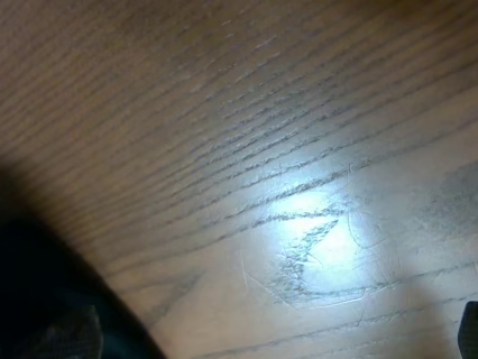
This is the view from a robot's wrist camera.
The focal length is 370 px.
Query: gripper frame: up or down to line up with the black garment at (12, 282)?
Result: Down
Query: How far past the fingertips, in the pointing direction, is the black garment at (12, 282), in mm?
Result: ~87 millimetres
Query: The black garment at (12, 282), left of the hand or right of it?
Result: Left
